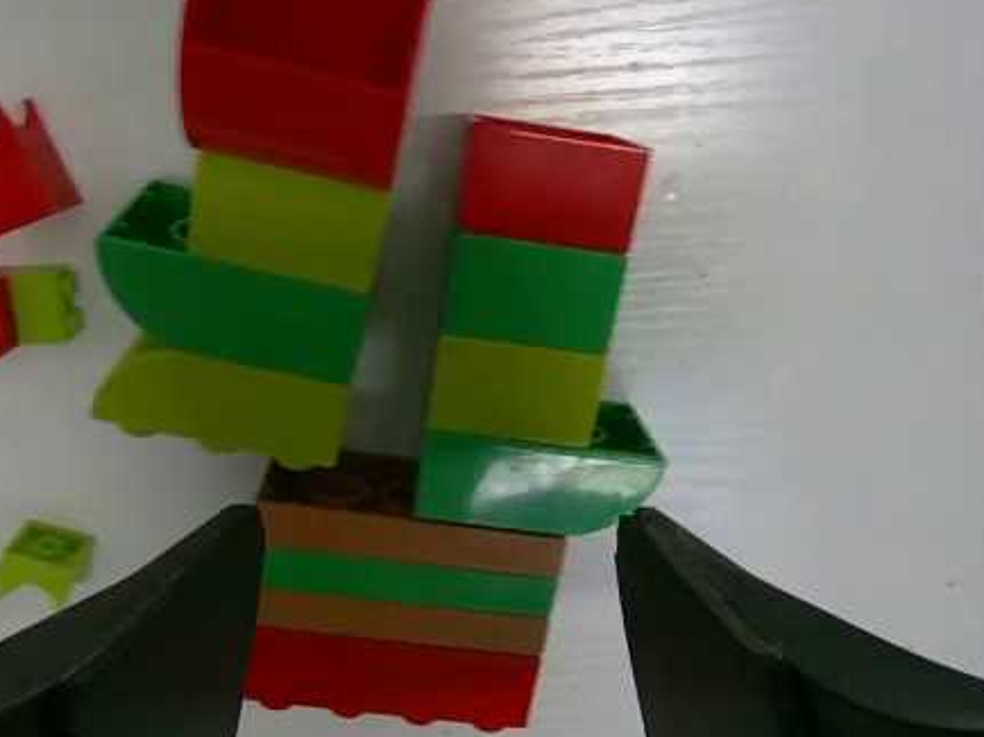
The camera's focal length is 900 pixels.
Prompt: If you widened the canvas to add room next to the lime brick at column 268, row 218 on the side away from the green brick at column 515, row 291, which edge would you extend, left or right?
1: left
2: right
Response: 1

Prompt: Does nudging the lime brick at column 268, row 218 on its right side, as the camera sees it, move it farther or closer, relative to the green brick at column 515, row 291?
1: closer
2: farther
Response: 2

